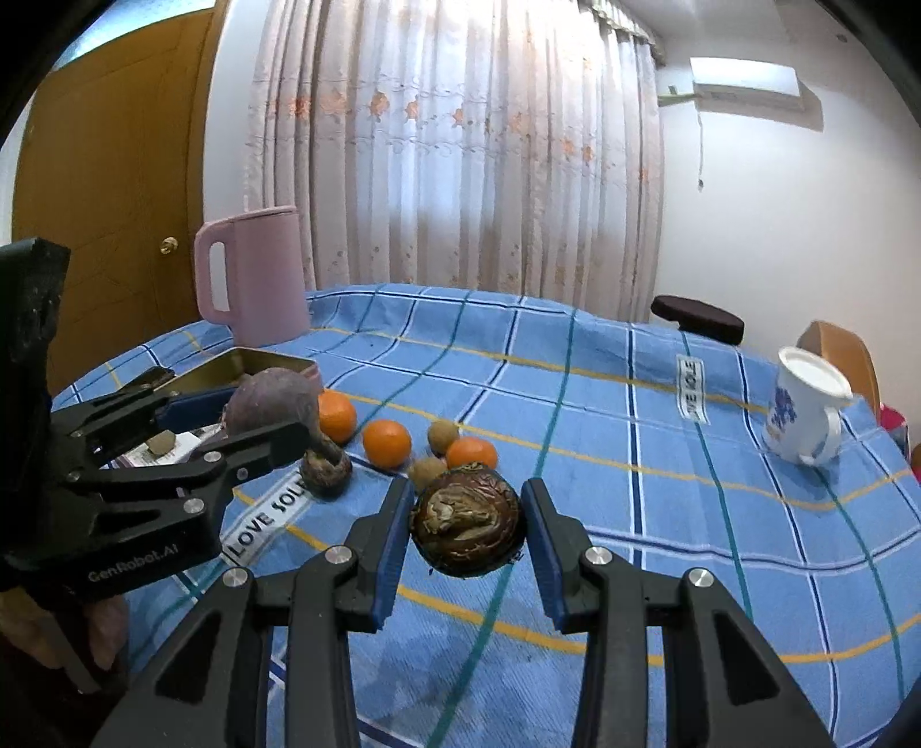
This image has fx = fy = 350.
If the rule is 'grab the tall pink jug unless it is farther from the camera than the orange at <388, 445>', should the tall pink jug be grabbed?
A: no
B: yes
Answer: A: no
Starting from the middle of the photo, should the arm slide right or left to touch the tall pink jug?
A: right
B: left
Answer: B: left
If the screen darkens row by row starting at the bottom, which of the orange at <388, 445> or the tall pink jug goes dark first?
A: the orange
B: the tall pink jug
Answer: A: the orange
